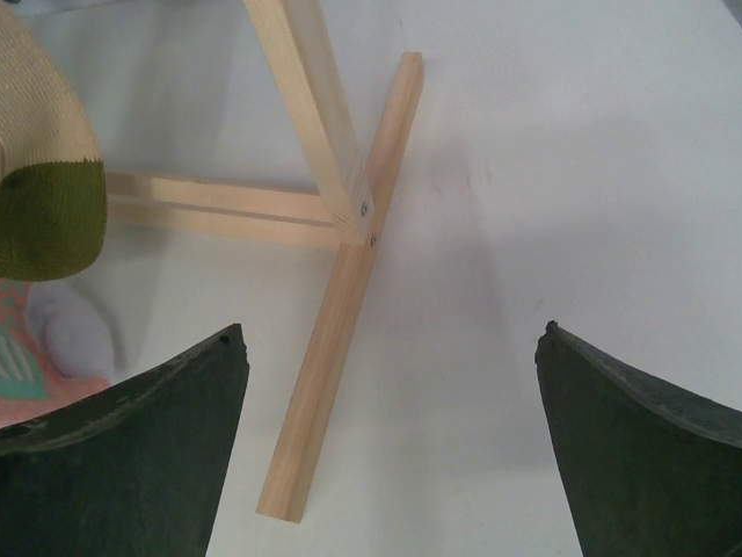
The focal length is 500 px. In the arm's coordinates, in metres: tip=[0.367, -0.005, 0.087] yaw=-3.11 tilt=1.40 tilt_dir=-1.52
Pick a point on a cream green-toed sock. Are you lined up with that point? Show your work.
Cream green-toed sock: at (6, 139)
Spot straight below the gripper: (417, 408)
Gap right in the picture ≈ -0.135 m
Gap up in the picture ≈ 0.070 m
Picture right, in the arm's axes = (cos(yaw), sin(yaw)) = (cos(-3.11), sin(-3.11)) = (-1.000, -0.032)
Picture up, in the arm's axes = (-sin(yaw), cos(yaw)) = (0.032, -1.000)
Move = gap right · picture right + gap up · picture up = -0.135 · (-1.000, -0.032) + 0.070 · (0.032, -1.000) = (0.137, -0.066) m
New position = tip + move = (0.367, -0.005) + (0.137, -0.066) = (0.504, -0.071) m
Length of the move = √(0.137² + (-0.066)²) = 0.152 m
Lined up (within 0.02 m)? 0.152 ≥ 0.02, so no
